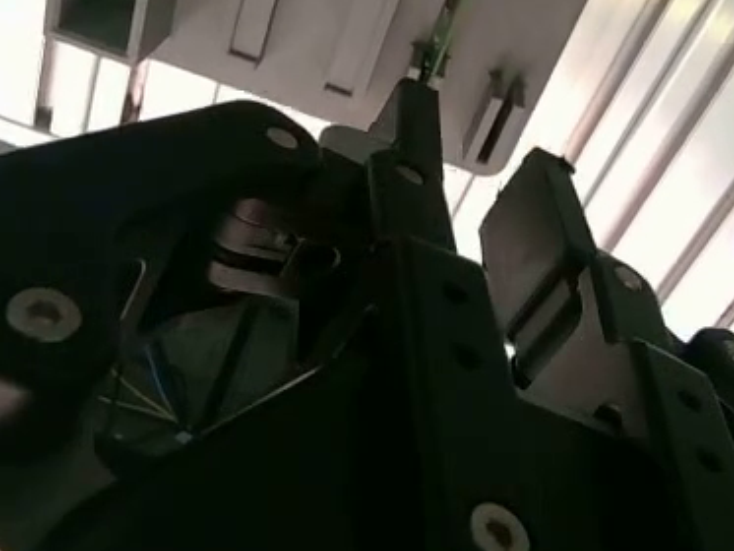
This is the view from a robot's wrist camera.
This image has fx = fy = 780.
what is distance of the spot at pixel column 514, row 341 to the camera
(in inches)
5.2 inches
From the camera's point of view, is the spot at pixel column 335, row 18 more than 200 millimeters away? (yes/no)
yes
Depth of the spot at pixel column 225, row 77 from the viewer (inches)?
13.6 inches
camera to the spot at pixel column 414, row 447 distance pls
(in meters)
0.073 meters
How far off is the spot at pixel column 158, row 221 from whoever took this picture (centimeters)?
9.2 centimeters
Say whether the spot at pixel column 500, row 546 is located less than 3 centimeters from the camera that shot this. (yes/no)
no
